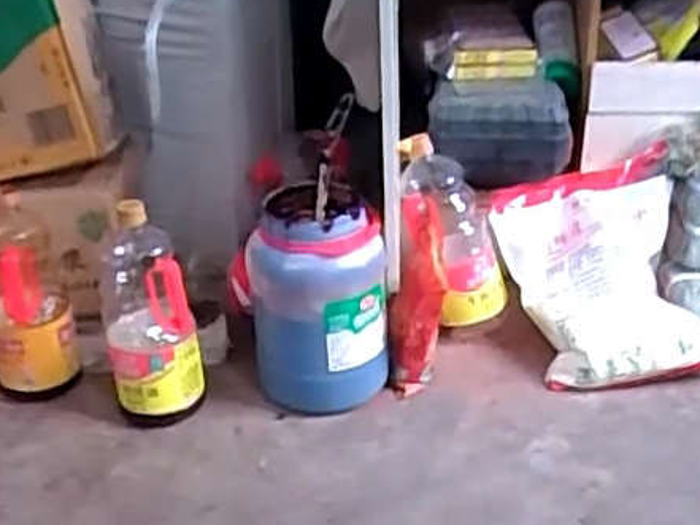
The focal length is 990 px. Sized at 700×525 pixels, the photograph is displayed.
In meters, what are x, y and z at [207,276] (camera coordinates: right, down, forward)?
(-0.198, 0.020, 1.376)

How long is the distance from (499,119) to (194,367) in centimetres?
50.9

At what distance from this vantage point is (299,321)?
118.1cm

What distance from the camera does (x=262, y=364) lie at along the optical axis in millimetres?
1245

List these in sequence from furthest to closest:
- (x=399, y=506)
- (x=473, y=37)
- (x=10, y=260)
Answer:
(x=473, y=37) → (x=10, y=260) → (x=399, y=506)

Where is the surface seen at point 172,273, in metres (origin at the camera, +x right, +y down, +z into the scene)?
(-0.208, 0.013, 1.160)

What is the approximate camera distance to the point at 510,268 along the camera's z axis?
1.36 m

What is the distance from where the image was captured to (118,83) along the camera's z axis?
1.43m

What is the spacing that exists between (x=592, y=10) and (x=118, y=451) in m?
0.89

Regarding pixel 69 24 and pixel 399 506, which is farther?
pixel 69 24

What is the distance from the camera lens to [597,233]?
4.296 ft

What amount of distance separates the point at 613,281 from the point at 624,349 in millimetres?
94

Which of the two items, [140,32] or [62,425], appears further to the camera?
[140,32]

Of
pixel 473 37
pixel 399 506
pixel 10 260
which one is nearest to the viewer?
pixel 399 506

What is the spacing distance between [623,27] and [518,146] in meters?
0.22

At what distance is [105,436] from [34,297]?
194 millimetres

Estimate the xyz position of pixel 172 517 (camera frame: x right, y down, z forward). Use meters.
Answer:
(-0.203, 0.292, 1.114)

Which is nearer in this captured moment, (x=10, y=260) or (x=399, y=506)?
(x=399, y=506)

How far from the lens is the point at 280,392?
49.12 inches

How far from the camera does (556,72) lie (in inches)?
55.54

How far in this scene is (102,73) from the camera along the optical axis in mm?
1333

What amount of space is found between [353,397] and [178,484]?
239 mm

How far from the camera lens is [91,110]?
1327 mm
